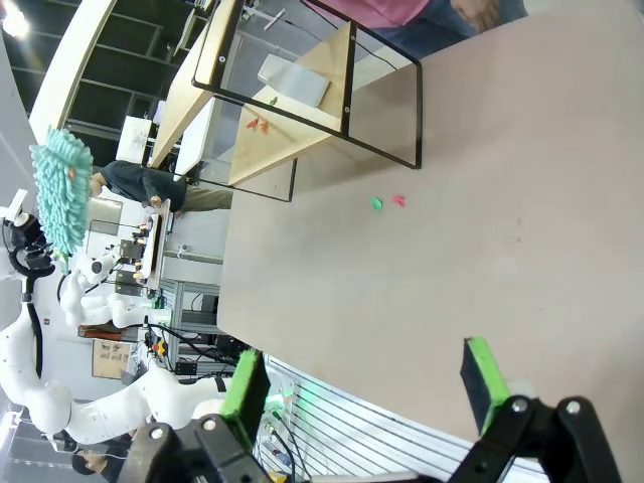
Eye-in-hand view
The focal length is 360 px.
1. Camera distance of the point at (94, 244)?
462.1 centimeters.
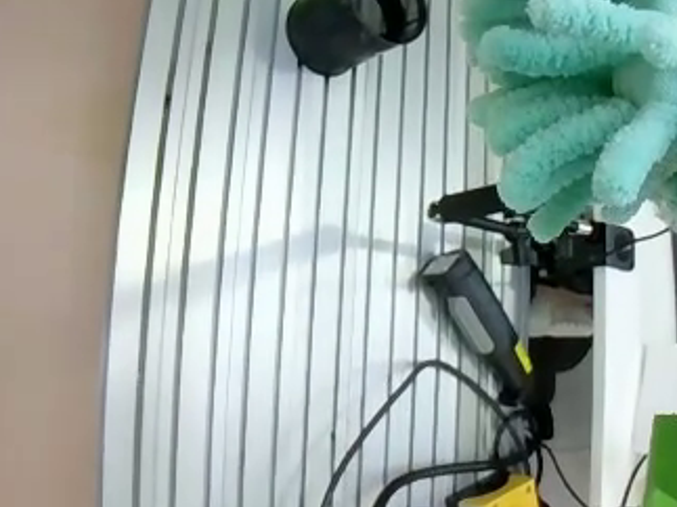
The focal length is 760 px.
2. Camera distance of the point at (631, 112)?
13.1 centimeters.
